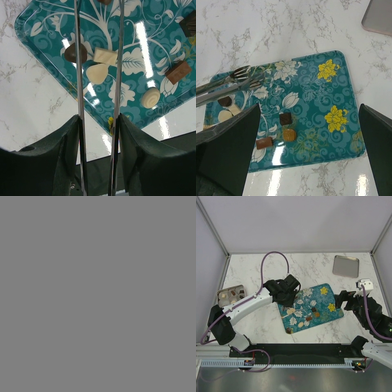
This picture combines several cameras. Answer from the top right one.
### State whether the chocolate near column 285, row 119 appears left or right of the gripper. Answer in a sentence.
For alignment with the chocolate near column 285, row 119, the direction of travel is left.

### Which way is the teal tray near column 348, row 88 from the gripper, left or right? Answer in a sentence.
Relative to the end effector, the teal tray near column 348, row 88 falls on the right.

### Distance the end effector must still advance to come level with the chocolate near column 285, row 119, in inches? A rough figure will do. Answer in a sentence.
Counting only the direction the gripper points, the chocolate near column 285, row 119 is ahead of the jaw tips by 5 in.

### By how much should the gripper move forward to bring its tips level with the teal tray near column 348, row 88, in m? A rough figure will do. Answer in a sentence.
The forward distance from the fingertips along the gripper's pointing direction to the teal tray near column 348, row 88 is 0.20 m.

